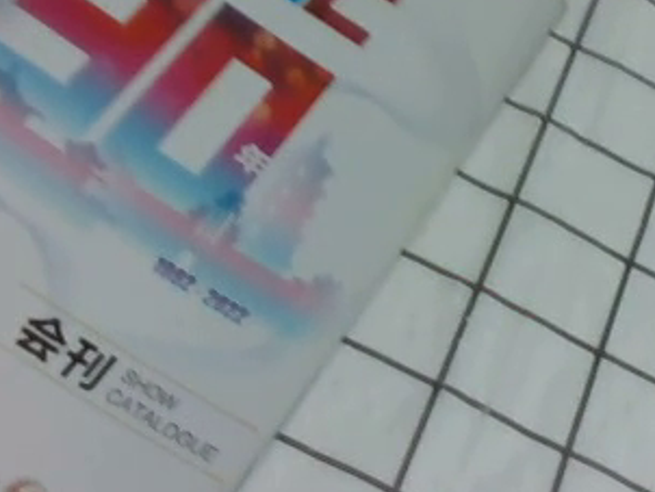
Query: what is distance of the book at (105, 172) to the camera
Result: Approximately 0.423 metres.
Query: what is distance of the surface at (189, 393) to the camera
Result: Approximately 0.397 metres.
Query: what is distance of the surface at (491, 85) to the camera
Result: Approximately 0.477 metres.
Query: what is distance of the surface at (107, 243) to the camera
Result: Approximately 0.413 metres.
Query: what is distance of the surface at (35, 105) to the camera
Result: Approximately 0.427 metres.
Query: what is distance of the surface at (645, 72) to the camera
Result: Approximately 0.503 metres.
